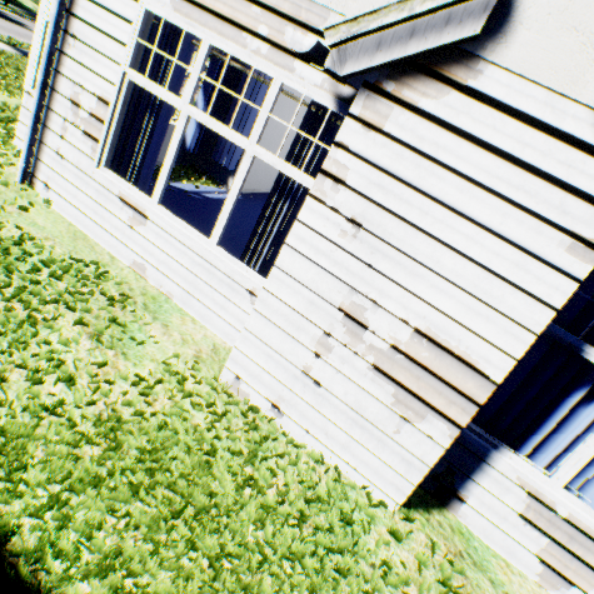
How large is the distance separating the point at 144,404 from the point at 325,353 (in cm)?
155

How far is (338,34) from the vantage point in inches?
104

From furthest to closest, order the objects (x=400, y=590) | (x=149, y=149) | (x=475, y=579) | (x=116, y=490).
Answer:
(x=149, y=149) → (x=475, y=579) → (x=400, y=590) → (x=116, y=490)

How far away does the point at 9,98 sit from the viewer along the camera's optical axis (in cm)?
948

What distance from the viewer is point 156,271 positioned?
4.97m

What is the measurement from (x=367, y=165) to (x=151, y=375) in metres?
2.62

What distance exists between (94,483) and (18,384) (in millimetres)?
1034

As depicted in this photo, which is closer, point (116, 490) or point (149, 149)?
point (116, 490)

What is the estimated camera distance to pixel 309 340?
353cm

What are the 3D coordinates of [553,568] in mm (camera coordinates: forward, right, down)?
(3645, 2330, 2434)

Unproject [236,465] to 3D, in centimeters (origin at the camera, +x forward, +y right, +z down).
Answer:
(332, -45, 132)

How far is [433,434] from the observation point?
127 inches

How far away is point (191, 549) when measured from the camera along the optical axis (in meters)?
2.66

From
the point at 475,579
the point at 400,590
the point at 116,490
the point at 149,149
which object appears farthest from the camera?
the point at 149,149

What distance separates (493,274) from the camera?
2.73m

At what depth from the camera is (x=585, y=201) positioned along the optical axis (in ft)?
7.80

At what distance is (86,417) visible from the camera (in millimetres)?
3152

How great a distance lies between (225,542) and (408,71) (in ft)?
11.1

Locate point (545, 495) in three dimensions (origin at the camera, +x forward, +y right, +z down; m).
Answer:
(3.52, 2.21, 1.74)

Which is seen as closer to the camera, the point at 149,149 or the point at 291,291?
the point at 291,291

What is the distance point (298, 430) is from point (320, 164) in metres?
2.64

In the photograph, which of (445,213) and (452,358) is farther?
(452,358)

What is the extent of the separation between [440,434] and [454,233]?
63.0 inches
